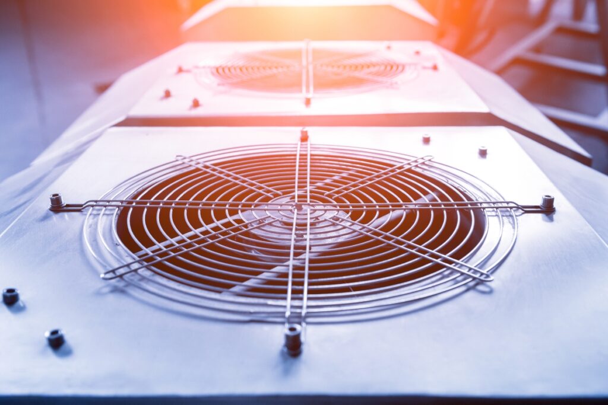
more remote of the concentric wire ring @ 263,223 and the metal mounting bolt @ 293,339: the concentric wire ring
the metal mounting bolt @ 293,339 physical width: 1.3 centimetres
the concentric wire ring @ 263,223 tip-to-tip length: 42.6 centimetres
